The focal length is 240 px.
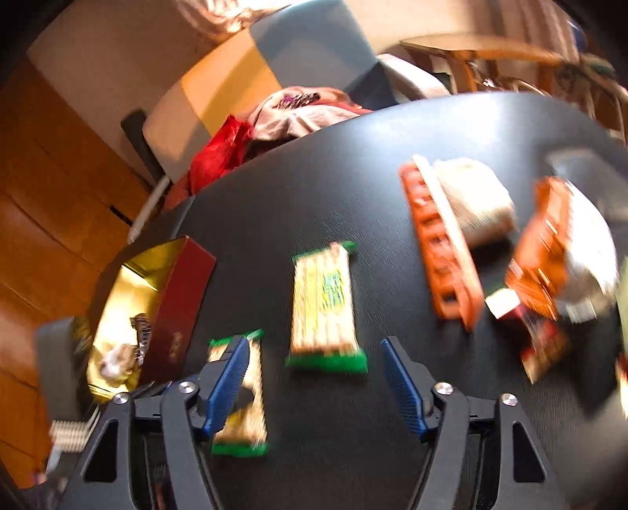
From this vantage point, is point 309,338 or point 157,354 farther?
point 157,354

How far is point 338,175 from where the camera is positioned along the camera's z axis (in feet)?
0.923

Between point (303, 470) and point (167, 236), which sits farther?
point (167, 236)

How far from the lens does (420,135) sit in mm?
256

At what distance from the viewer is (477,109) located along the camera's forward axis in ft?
0.770

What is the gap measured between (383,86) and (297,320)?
34.85 inches

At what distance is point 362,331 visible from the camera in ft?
0.566

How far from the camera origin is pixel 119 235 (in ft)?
3.671

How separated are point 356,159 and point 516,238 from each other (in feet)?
0.701

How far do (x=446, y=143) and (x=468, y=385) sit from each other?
26.3cm

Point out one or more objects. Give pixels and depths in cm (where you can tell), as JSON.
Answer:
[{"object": "rolled cloth", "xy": [471, 200], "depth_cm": 14.0}, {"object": "red box", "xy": [176, 306], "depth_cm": 24.0}, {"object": "small red packet", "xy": [537, 341]}, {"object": "orange snack bag", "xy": [549, 243]}]

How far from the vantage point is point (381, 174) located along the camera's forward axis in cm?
24.8

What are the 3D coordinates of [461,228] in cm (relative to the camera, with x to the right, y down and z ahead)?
(10.5, -3.3, 14.5)

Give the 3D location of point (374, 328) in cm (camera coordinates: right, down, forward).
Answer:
(4.5, 4.0, 17.0)

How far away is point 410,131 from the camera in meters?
0.268

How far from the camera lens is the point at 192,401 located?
67 mm

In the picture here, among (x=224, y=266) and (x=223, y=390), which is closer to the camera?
(x=223, y=390)

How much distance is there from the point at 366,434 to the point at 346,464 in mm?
27
